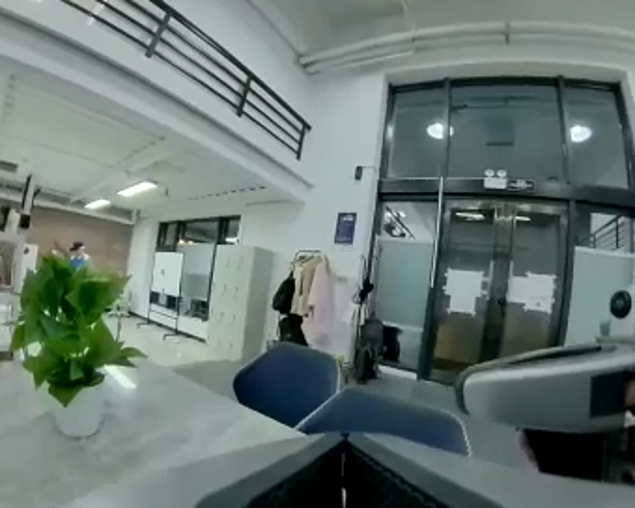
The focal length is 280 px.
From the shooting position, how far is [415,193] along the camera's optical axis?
12.574ft

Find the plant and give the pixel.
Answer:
[70, 329]

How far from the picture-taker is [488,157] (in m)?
3.48

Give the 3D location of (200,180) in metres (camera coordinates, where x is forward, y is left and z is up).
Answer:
(4.640, 1.961, 1.269)

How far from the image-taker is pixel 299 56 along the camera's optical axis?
4.52 meters

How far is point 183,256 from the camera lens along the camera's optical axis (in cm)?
575.7

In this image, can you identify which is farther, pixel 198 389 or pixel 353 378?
pixel 353 378

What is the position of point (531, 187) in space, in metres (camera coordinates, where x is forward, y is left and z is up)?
(3.011, -2.666, 0.930)

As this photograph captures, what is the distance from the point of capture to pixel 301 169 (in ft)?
13.96

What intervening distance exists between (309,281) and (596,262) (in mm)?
3640

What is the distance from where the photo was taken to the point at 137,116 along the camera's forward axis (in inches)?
92.40

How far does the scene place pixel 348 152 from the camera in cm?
423.3

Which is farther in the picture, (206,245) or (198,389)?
(206,245)

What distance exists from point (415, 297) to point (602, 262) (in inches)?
97.21

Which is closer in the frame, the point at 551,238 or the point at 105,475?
the point at 105,475

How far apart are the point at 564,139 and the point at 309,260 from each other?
3.87m

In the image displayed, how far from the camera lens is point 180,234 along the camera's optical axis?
6248 mm

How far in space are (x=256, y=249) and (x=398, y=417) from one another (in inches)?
155.61
